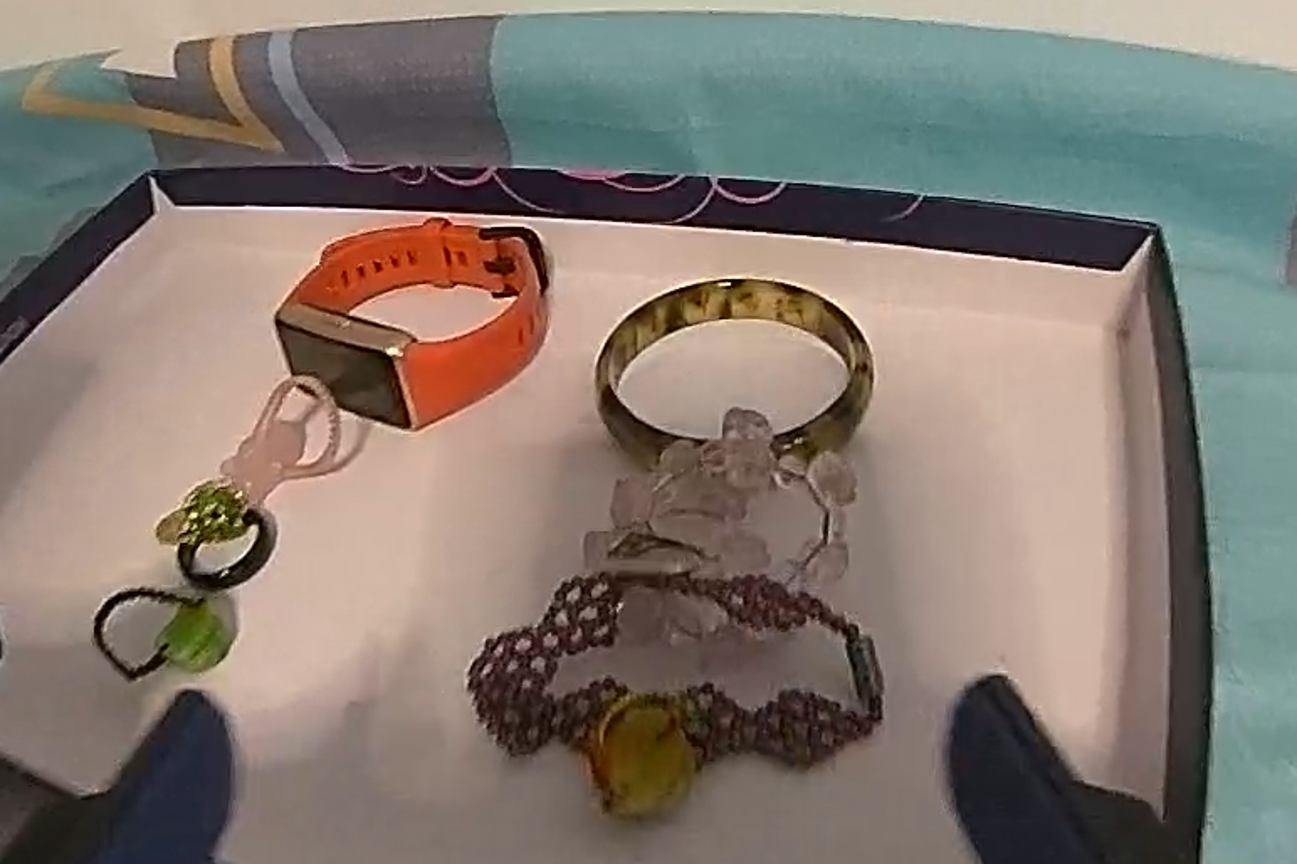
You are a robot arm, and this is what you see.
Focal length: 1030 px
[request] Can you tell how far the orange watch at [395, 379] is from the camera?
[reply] 226 mm
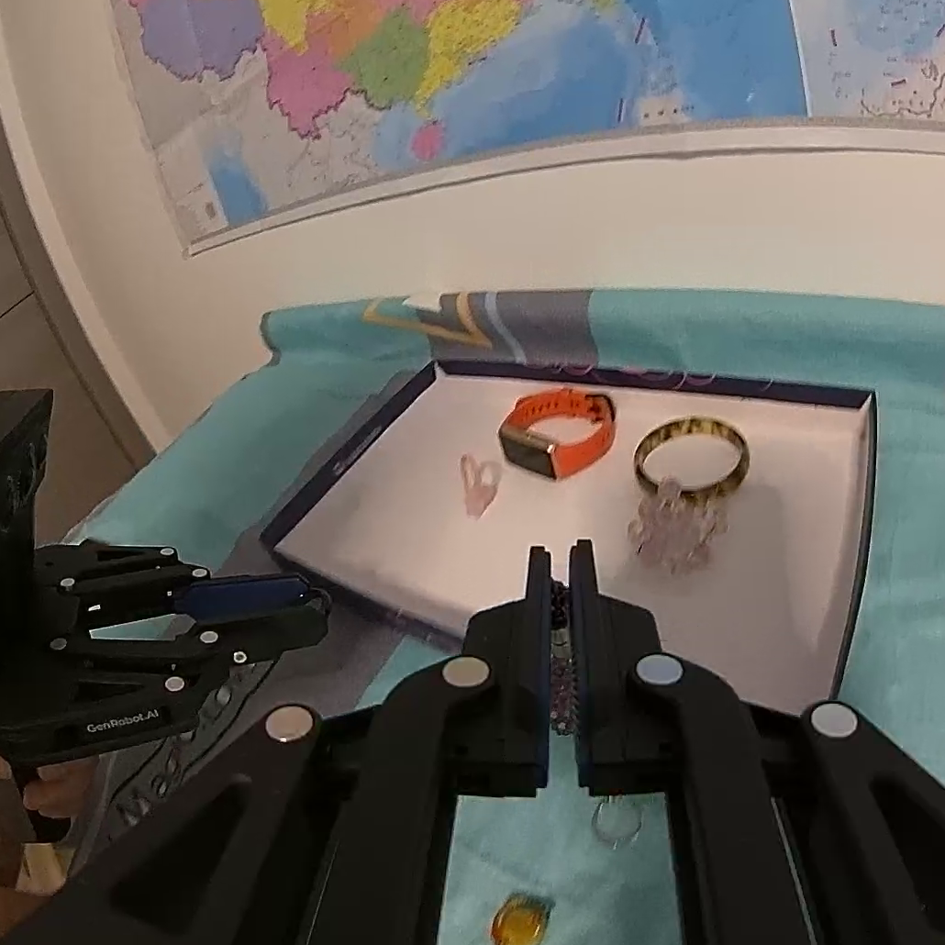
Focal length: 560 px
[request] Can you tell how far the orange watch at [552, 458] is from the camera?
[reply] 301 mm
